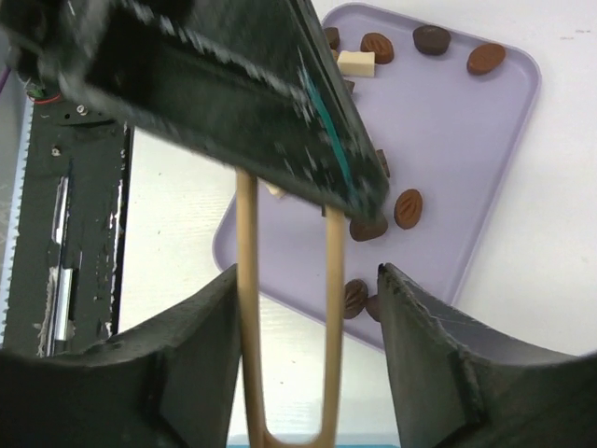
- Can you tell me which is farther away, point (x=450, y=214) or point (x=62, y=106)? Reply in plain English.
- Between point (x=450, y=214) and point (x=62, y=106), the greater distance from the camera belongs to point (x=62, y=106).
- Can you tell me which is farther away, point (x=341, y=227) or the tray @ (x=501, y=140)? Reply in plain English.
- Between point (x=341, y=227) and the tray @ (x=501, y=140), the greater distance from the camera belongs to the tray @ (x=501, y=140).
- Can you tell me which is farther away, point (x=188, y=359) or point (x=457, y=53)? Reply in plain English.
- Between point (x=188, y=359) and point (x=457, y=53), the greater distance from the camera belongs to point (x=457, y=53).
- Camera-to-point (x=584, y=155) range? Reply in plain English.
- The distance from the camera to point (x=584, y=155) is 0.347m.
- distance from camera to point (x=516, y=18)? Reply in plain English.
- From the lens, point (x=516, y=18) is about 0.385m away.
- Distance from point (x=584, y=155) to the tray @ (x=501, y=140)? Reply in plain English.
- A string stretched from the tray @ (x=501, y=140) to point (x=584, y=155) would measure 0.073m.
